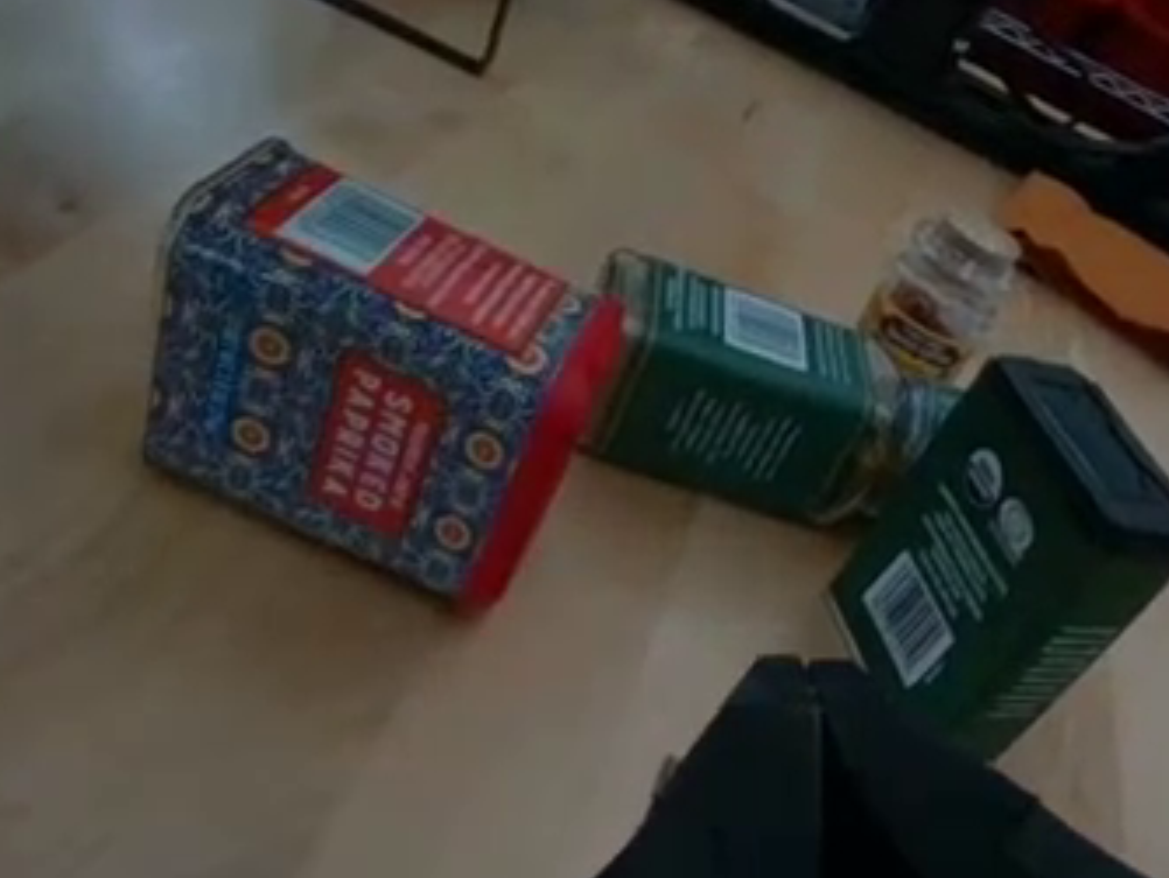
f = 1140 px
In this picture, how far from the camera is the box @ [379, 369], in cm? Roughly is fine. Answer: 21 centimeters.
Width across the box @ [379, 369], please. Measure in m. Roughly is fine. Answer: 0.08 meters.
